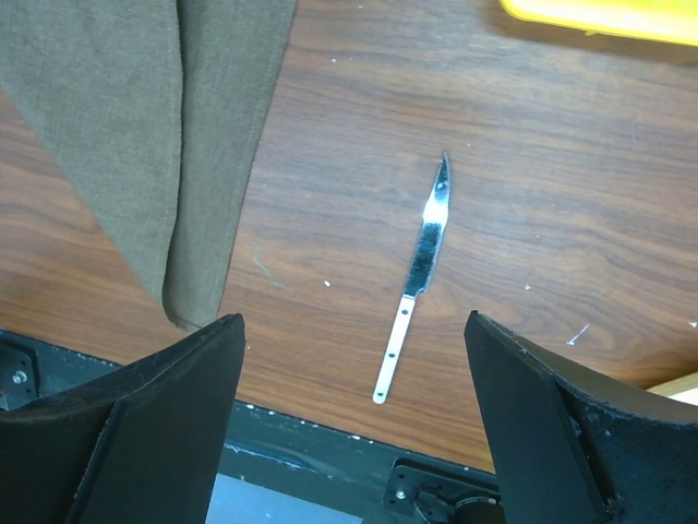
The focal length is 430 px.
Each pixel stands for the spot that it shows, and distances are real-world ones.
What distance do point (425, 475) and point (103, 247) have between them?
0.387 metres

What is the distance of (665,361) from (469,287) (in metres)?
0.172

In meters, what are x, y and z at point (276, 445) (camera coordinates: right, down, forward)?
(-0.088, 0.192, 0.463)

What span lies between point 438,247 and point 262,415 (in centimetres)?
26.1

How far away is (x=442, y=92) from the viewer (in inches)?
11.68

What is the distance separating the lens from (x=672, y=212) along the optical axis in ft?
0.987

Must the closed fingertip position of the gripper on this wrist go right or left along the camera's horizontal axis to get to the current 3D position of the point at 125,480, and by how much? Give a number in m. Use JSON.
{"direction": "left", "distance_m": 0.039}

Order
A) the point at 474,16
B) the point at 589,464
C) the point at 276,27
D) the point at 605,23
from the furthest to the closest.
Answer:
the point at 276,27 → the point at 474,16 → the point at 605,23 → the point at 589,464

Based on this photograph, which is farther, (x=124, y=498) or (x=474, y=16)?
(x=474, y=16)

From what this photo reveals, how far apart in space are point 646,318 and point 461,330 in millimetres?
143

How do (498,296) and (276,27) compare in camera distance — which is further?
(498,296)

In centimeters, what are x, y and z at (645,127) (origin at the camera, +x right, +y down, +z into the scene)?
(19.2, -9.4, 28.3)

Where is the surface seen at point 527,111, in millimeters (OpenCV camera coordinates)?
(116, -107, 292)

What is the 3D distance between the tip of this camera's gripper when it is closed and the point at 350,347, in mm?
254

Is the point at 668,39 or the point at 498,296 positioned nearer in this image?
the point at 668,39

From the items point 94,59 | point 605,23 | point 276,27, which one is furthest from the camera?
point 94,59

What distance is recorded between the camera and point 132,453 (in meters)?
0.076

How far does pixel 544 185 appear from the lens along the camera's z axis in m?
0.309

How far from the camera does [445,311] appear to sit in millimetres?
365

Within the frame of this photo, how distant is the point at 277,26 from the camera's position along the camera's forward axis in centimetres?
29.8

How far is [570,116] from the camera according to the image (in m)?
0.288

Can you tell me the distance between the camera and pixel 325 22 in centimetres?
29.2

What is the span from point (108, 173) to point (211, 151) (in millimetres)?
102

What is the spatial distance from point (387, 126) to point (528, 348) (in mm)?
241

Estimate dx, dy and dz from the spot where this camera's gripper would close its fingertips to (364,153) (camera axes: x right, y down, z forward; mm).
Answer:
(7, -105, 174)

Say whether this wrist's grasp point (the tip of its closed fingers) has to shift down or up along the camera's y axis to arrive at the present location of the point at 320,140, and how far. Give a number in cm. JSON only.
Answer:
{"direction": "up", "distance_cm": 11.5}

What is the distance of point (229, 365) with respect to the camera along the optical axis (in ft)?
0.431
